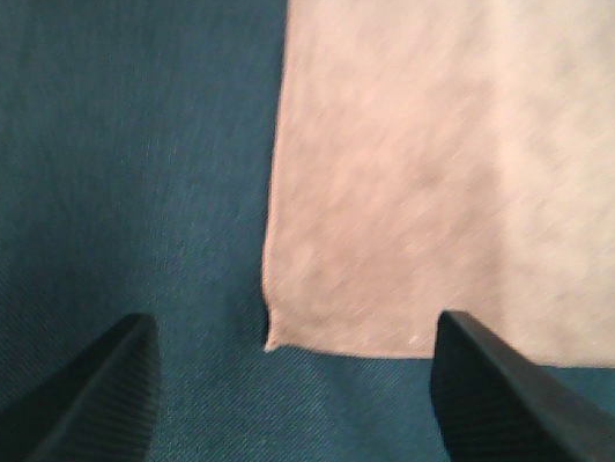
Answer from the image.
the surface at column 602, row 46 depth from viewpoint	461 millimetres
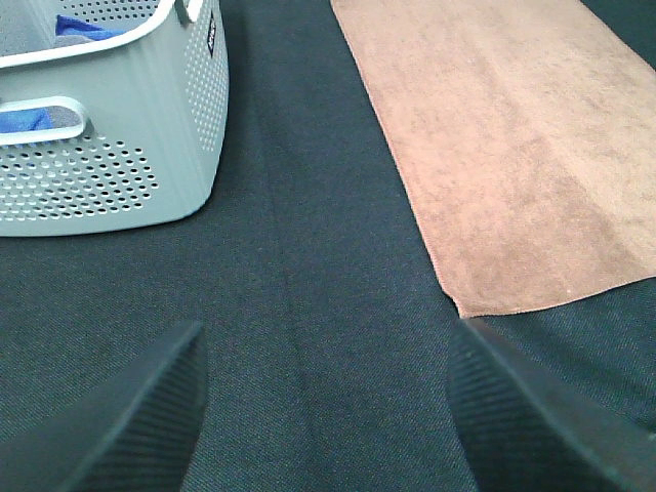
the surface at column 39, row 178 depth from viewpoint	399 millimetres
